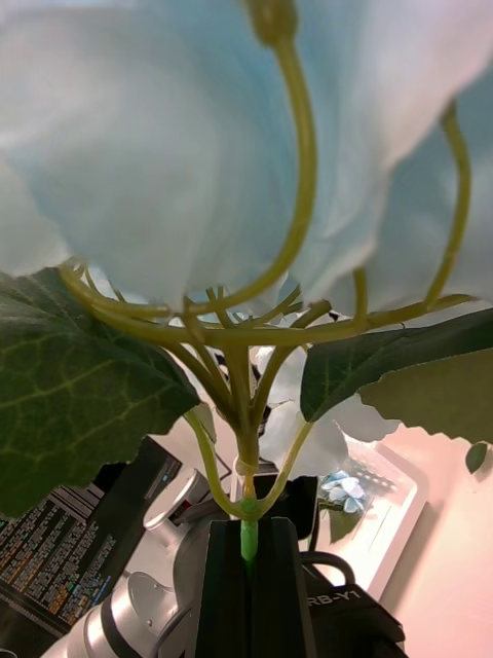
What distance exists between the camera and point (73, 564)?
5.140ft

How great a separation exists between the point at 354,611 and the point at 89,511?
1748mm

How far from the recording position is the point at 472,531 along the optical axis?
47.2 centimetres

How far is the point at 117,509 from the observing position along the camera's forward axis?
5.786 feet

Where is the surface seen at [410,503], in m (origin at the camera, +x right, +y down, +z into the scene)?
(0.222, 0.227, 0.527)

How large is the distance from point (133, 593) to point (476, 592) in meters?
0.36

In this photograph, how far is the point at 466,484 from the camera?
521 mm

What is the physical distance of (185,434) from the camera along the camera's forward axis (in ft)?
7.16

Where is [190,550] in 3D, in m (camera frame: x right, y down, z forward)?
(-0.038, 0.166, 0.303)

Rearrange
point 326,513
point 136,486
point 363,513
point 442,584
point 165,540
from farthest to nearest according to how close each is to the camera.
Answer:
1. point 136,486
2. point 326,513
3. point 363,513
4. point 442,584
5. point 165,540

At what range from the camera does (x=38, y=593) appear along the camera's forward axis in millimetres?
1464

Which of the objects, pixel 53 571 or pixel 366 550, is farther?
pixel 53 571

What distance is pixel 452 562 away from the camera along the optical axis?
470 millimetres

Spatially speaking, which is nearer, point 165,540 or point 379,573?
point 165,540

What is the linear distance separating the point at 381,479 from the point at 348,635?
478 mm

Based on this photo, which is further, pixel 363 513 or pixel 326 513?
pixel 326 513

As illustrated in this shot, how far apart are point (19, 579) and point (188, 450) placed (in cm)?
91.8

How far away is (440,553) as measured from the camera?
19.31 inches

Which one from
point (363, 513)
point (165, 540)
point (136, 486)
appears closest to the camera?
point (165, 540)

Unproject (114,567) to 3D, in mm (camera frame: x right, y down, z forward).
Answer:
(-527, 982, 1659)

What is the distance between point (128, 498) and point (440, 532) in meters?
1.60

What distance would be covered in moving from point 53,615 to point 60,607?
29 millimetres

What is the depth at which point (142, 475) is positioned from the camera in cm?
193.0
